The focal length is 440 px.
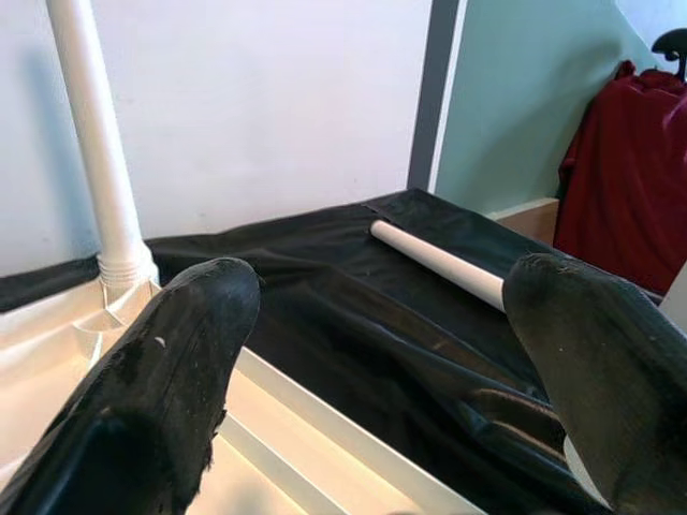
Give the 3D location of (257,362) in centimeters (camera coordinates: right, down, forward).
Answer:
(-7.5, 8.7, 35.7)

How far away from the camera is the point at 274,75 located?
2.200 feet

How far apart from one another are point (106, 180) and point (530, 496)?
39.4cm

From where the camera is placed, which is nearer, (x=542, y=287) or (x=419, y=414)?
(x=542, y=287)

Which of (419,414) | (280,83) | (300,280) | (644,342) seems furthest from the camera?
(280,83)

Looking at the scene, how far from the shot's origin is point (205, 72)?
595mm

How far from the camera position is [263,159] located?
2.344 feet

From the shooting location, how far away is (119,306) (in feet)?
1.24

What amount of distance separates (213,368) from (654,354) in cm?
6.8

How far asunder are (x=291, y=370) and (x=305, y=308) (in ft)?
0.32

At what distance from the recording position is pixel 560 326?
8.1 cm

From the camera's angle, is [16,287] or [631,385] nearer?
[631,385]

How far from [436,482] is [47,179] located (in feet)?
1.47

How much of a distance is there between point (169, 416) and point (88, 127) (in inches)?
14.25

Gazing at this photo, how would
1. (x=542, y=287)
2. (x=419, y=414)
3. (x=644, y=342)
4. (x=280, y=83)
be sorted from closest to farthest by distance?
(x=644, y=342) → (x=542, y=287) → (x=419, y=414) → (x=280, y=83)

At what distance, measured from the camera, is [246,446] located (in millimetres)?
293

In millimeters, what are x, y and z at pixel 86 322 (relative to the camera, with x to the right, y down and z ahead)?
(-234, 60, 387)

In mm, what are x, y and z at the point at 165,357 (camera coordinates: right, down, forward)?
(-26, 15, 63)

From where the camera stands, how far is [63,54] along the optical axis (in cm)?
32.9

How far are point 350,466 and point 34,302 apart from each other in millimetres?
348

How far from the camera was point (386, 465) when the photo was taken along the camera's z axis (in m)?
0.28

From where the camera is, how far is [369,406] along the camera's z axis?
1.140 ft

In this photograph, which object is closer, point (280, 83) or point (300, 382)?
point (300, 382)
